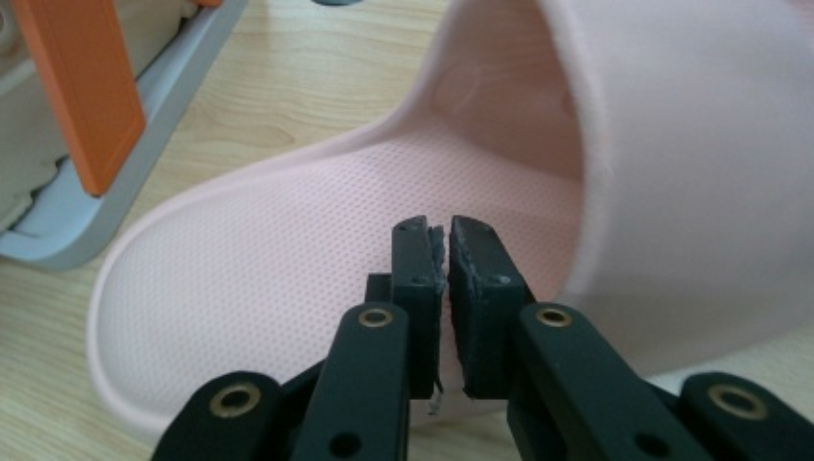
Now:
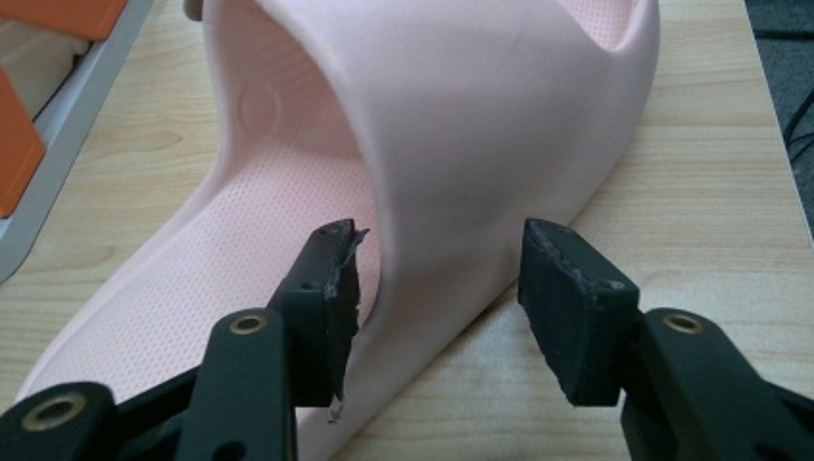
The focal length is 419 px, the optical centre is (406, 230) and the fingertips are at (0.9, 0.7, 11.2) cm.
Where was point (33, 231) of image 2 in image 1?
[120, 215]
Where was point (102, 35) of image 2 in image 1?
[215, 2]
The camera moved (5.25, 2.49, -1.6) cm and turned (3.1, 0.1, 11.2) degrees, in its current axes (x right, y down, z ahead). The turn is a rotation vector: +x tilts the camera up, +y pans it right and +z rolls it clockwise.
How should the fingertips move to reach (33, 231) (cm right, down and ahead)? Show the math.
Same point in image 1: (120, 215)
Lens distortion: small
With the camera's turn undone = (120, 215) rotated by (-3.1, -0.1, -11.2) degrees = (123, 294)
Shift in x = 123 − 33 = 90 px
Pixels from centre = 123 − 406 = -283 px
Depth = (focal length × move right − pixels from centre × move ahead) / shift = (419 × 5.25 − (-283) × (-1.6)) / 90 = (2199.75 − 452.8) / 90 = 1746.95 / 90 = 19.4 cm
Right of the camera = (x − centre x) × depth / focal length = (33 − 406) × 19.4 / 419 = -17.3 cm
Down from the camera = (y − centre y) × depth / focal length = (231 − 230) × 19.4 / 419 = 0.0 cm
From the fingertips = (right, down, depth) − fingertips = (-17.3, 0.0, 19.4) − (0.9, 0.7, 11.2) = (-18.2, -0.7, 8.2) cm
Between the fingers? no
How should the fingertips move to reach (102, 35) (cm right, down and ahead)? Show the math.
Same point in image 1: (215, 2)
Lens distortion: small
With the camera's turn undone = (215, 2) rotated by (-3.1, -0.1, -11.2) degrees = (181, 70)
Shift in x = 181 − 102 = 79 px
Pixels from centre = 181 − 406 = -225 px
Depth = (focal length × move right − pixels from centre × move ahead) / shift = (419 × 5.25 − (-225) × (-1.6)) / 79 = (2199.75 − 360) / 79 = 1839.75 / 79 = 23.3 cm
Right of the camera ≈ -17.1 cm
Down from the camera ≈ -10.9 cm
From the fingertips = (right, down, depth) − fingertips = (-17.1, -10.9, 23.3) − (0.9, 0.7, 11.2) = (-18.0, -11.6, 12.1) cm
Between the fingers? no
